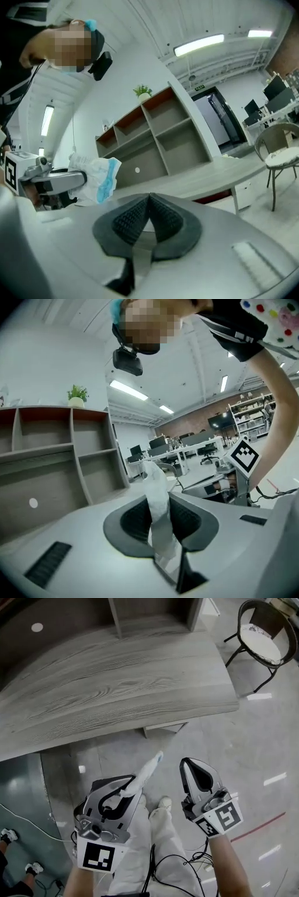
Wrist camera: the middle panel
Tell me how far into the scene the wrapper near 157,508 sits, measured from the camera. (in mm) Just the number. 86
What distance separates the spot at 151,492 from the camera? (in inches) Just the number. 3.7
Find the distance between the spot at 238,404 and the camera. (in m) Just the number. 2.730
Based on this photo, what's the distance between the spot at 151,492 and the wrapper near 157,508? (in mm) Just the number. 20
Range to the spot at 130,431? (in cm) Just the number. 445.3
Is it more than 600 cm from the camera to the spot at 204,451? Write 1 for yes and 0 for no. 0
